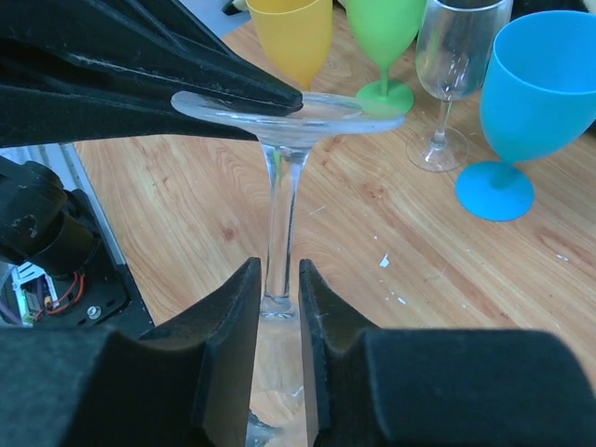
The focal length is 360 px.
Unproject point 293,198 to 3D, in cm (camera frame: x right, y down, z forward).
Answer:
(-0.1, -0.7, 11.9)

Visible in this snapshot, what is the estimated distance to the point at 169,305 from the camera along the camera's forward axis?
380mm

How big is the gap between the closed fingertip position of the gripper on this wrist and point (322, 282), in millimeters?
37

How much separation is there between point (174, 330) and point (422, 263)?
0.314 metres

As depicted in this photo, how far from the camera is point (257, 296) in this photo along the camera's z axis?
132mm

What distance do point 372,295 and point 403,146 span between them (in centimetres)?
18.6

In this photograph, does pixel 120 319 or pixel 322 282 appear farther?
pixel 120 319

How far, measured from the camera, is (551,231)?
0.344 meters

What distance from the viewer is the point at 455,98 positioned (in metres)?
0.317

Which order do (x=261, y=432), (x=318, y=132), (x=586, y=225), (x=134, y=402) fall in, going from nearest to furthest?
(x=134, y=402)
(x=318, y=132)
(x=261, y=432)
(x=586, y=225)

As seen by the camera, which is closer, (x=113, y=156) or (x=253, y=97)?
(x=253, y=97)

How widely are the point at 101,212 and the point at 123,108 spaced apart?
41.8cm

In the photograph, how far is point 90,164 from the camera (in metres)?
0.514

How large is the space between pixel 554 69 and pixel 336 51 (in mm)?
321

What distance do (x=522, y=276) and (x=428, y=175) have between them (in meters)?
0.138

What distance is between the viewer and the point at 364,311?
340mm

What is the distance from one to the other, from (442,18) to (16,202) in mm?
380

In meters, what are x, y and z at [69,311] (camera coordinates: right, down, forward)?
(-0.245, 0.098, 0.389)

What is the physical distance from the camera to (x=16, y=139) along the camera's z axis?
0.091 metres

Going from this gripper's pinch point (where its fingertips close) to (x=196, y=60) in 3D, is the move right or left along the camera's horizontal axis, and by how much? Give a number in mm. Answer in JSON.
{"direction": "left", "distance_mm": 21}

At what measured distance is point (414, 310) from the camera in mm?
332

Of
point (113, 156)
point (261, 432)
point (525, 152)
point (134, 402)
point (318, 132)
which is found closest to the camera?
point (134, 402)

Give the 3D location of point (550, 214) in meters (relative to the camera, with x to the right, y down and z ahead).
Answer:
(0.251, -0.006, 0.352)

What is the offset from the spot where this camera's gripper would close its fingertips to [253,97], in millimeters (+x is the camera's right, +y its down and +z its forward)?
(-6, -58, -37)

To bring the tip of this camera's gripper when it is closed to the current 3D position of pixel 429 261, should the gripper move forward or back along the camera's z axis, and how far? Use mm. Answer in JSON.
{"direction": "forward", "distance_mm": 203}

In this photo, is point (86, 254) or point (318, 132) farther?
point (86, 254)

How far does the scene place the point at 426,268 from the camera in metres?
0.349
